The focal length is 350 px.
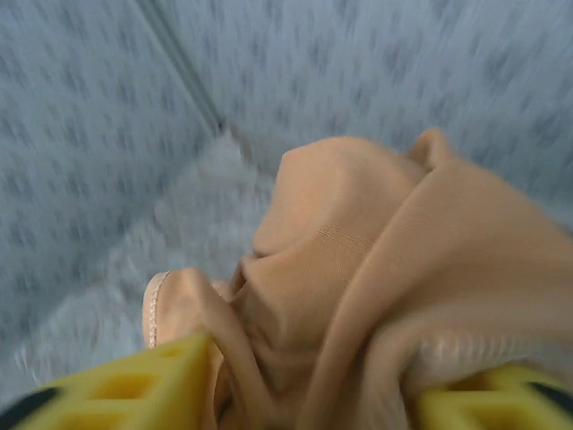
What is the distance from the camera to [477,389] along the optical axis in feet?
0.224

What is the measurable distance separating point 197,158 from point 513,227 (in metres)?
0.682

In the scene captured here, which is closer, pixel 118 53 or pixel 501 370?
pixel 501 370

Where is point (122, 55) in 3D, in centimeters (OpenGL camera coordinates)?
(-28.4, 27.5, -59.4)

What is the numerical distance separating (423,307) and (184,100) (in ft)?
2.411

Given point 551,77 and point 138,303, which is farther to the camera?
point 138,303

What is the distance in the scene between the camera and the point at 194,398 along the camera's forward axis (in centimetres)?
7.9

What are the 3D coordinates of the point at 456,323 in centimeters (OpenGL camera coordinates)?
(3.4, -2.2, -7.0)

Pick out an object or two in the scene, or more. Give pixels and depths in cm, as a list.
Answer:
- crumpled cloth [358,296]: 7.8 cm

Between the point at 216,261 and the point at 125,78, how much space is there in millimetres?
366

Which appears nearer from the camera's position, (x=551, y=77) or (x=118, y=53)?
(x=551, y=77)

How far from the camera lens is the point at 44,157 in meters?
0.549

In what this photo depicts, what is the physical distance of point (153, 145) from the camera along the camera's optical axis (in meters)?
0.696

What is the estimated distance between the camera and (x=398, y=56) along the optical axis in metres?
0.420

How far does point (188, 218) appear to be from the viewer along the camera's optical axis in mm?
609

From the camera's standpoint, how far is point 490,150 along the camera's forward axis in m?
0.446

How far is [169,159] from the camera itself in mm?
733

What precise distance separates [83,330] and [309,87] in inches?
20.12
